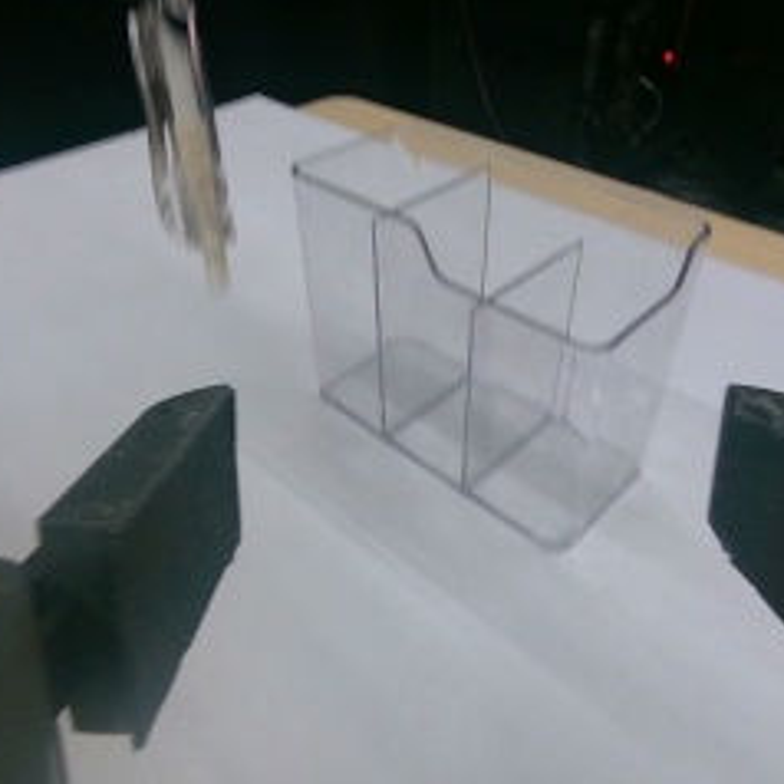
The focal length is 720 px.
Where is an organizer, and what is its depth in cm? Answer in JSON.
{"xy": [495, 324], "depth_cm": 20.5}
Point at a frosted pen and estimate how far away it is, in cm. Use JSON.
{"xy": [186, 166], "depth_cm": 15.6}
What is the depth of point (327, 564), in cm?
24.0
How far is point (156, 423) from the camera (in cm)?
8.5
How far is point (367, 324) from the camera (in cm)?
25.2
